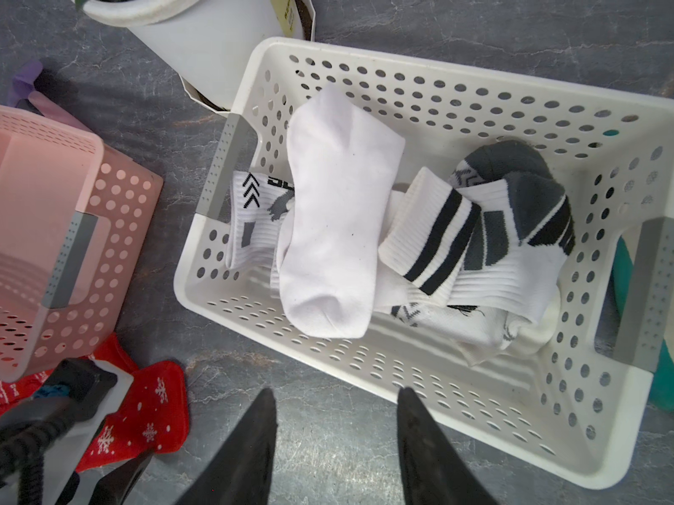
**Is the distance from the camera to the plain white sock at (x=334, y=218) smaller than the distance from the camera to the surface at (x=145, y=434)?**
yes

**I want to know how far the surface at (x=396, y=41) is from the camera. I need it in m.**
Estimated at 0.288 meters.

**Compare the depth of the surface at (x=595, y=256) and the surface at (x=610, y=425). Which is farther?**
It would be the surface at (x=595, y=256).

**Looking at this photo, is the white basket at (x=452, y=406) farther from the camera than the surface at (x=170, y=309)?**
no

